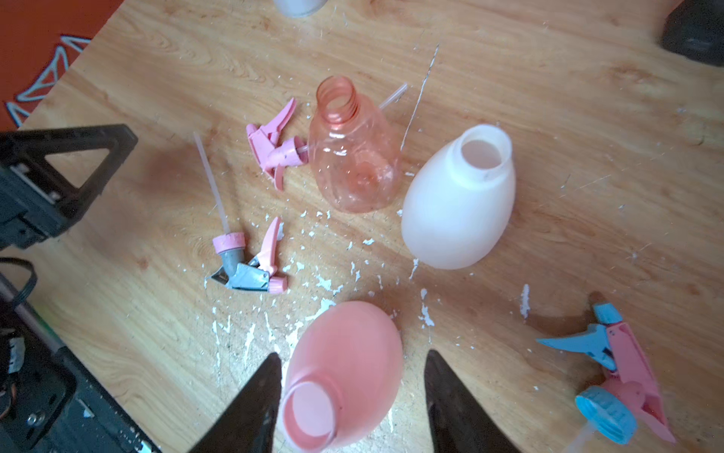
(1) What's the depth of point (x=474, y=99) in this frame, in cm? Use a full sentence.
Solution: Point (x=474, y=99) is at a depth of 29.5 cm.
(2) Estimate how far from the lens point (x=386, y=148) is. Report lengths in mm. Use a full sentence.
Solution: The distance between the lens and point (x=386, y=148) is 219 mm.
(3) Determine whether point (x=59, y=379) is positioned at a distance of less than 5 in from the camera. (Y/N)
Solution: N
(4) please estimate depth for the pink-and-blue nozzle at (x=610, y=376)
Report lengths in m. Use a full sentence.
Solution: The distance between the lens and the pink-and-blue nozzle at (x=610, y=376) is 0.205 m.
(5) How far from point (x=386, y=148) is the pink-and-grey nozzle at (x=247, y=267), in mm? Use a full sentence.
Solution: The segment joining the pink-and-grey nozzle at (x=247, y=267) and point (x=386, y=148) has a length of 180 mm.
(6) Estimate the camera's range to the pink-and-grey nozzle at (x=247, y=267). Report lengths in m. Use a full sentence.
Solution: Seen from the camera, the pink-and-grey nozzle at (x=247, y=267) lies at a depth of 0.265 m.
